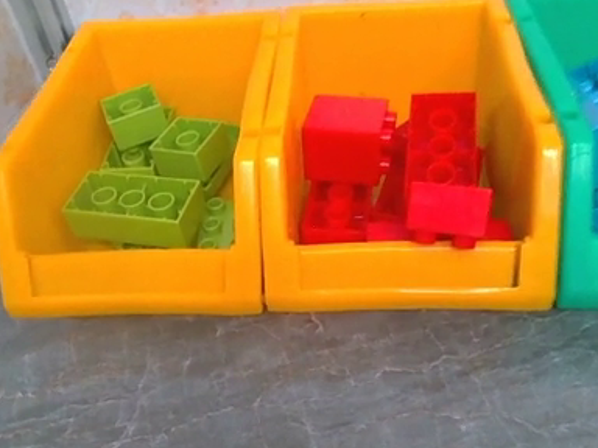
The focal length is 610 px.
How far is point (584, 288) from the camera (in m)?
0.243
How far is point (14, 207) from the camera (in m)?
0.274
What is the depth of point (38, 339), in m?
0.303
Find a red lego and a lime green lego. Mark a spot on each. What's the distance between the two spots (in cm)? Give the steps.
Red lego: at (346, 128), depth ≈ 29.2 cm
Lime green lego: at (117, 209), depth ≈ 31.0 cm
Difference in the image plane ≈ 12.0 cm
Depth difference = 31.0 − 29.2 = 1.8 cm
Straight-line distance = √(difference in the image plane² + depth difference²) = √(12.0² + 1.8²) = 12.1 cm
